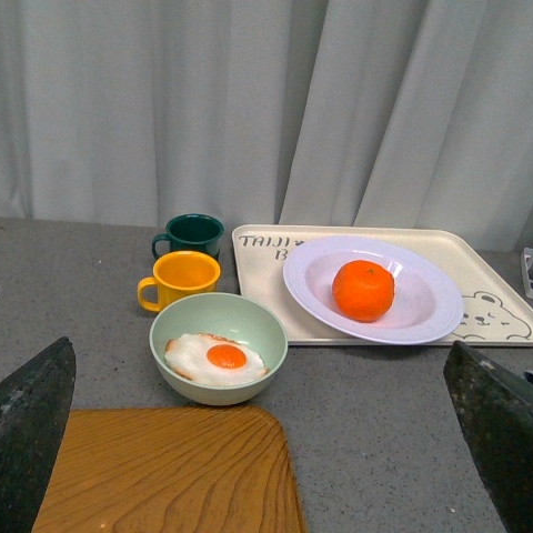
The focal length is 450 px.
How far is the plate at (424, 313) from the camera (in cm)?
54.9
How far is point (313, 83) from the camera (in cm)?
58.2
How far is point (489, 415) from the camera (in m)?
0.083
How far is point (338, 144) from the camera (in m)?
0.634
